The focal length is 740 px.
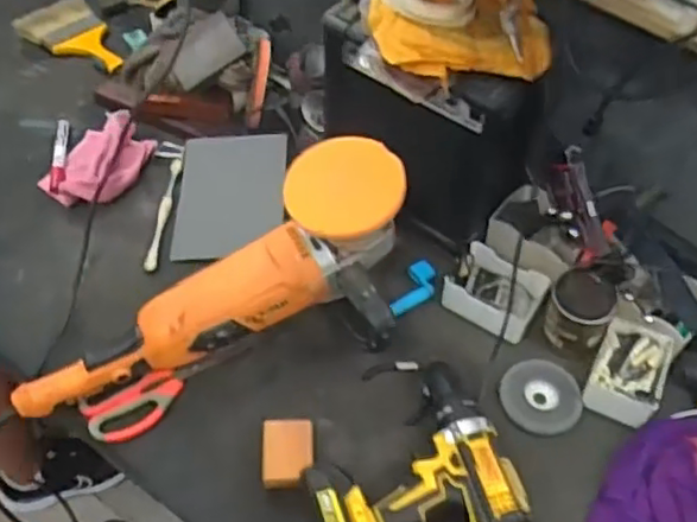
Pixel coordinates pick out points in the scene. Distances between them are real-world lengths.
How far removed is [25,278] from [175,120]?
321 mm

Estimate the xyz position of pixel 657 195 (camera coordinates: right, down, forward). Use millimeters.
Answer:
(353, -75, 832)

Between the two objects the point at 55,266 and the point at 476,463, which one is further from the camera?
the point at 55,266

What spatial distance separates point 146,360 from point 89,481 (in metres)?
0.779

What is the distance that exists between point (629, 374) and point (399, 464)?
27.7cm

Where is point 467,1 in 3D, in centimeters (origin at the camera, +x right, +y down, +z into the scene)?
(12.6, -27.6, 78.5)

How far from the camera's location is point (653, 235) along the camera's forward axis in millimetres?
866

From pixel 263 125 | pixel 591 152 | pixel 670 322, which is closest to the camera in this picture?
pixel 670 322

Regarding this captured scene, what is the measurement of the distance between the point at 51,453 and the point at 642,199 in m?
1.137

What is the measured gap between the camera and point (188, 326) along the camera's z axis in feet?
2.553

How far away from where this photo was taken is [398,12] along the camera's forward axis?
0.774m

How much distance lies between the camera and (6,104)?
43.64 inches

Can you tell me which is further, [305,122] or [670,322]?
[305,122]

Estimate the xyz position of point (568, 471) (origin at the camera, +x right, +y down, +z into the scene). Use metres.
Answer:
(0.238, 0.229, 0.795)

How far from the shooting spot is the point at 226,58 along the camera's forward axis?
3.279 ft

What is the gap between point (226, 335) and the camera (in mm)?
790

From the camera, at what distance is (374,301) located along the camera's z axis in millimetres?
768

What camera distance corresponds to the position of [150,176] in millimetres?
1028

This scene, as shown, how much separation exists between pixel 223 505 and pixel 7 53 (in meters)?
0.817

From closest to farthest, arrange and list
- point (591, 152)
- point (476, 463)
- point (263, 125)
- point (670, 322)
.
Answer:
point (476, 463)
point (670, 322)
point (591, 152)
point (263, 125)

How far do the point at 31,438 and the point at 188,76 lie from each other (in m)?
0.777

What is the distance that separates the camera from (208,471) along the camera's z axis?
0.767m

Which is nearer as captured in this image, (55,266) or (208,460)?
(208,460)
